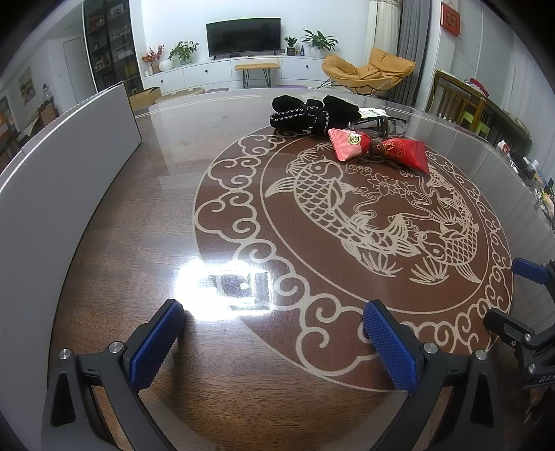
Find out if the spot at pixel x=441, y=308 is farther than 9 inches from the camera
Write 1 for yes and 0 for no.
0

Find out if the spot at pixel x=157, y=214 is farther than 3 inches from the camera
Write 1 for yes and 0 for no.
1

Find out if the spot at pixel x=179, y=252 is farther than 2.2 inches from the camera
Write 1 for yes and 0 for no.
1

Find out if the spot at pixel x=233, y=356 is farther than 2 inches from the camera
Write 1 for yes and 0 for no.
1

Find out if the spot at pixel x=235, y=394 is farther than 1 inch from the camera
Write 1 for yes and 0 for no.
1

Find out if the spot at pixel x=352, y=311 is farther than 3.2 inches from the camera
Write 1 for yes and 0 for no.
1

